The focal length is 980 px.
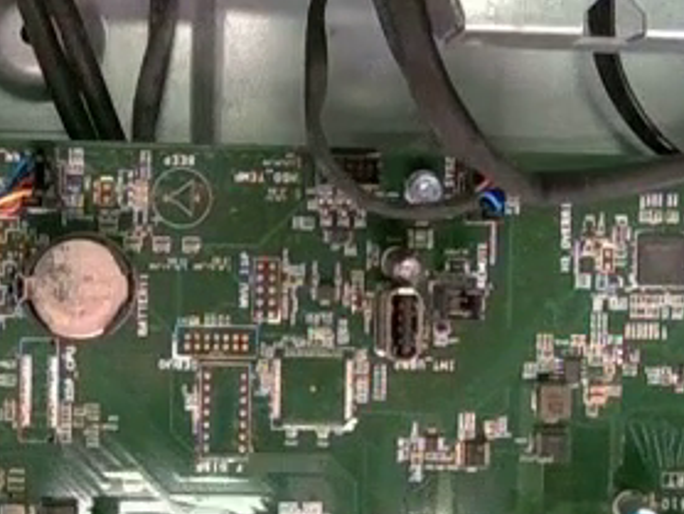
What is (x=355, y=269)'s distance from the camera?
206mm

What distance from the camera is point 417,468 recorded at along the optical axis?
209 mm

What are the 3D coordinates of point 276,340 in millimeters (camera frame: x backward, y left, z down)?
(-205, 14, 17)

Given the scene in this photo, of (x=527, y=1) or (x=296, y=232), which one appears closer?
(x=527, y=1)

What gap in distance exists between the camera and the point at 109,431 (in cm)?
20.1

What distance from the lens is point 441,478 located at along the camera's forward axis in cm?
21.0

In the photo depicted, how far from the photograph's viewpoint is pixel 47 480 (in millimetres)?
200

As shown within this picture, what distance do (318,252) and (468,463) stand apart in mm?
55

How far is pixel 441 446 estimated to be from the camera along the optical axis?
0.210m

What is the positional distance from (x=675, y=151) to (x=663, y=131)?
0.011 metres

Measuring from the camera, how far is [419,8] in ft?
0.434

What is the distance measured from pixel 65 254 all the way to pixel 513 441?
101mm

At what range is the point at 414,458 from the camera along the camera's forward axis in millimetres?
209

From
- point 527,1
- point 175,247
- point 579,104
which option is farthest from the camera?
point 579,104

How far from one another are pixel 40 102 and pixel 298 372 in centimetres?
8.3

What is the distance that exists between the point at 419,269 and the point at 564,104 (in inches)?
2.23

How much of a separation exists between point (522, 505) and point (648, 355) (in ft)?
0.137

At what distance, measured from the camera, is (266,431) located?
0.205 m

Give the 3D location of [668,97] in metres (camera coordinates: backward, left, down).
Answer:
(-0.225, -0.073, -0.036)

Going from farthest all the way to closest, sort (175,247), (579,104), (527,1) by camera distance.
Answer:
(579,104) > (175,247) > (527,1)

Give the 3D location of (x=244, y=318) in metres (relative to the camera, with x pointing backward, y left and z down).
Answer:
(-0.204, 0.020, 0.013)

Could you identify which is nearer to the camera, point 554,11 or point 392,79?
point 554,11

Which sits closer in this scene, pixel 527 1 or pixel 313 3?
pixel 527 1
